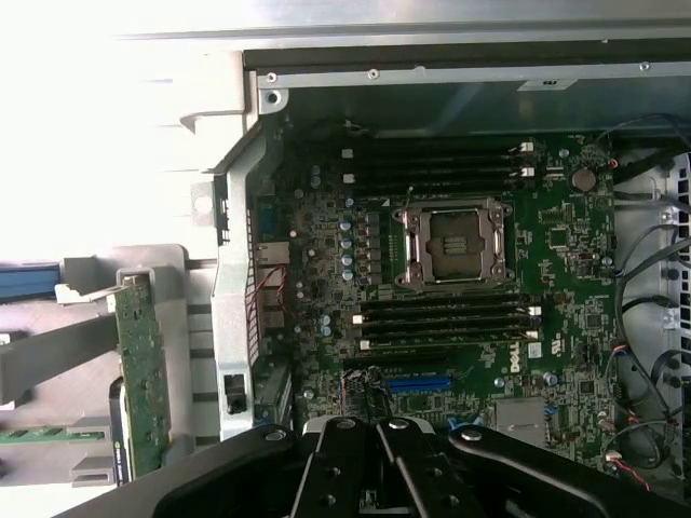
Tell me the depth offset from the surface at <251, 151> to the surface at <300, 219>. In millimeters, please. Number only.
135

Let me know the depth of the surface at <298, 263>. In millimeters, please. Number only.
356

how far apart the surface at <300, 219> and the surface at <565, 58>
In millimeters, please. Number only.
218

What is the direct line distance between the surface at <652, 159> and the surface at <569, 210>? In millimeters, please. Number only.
95

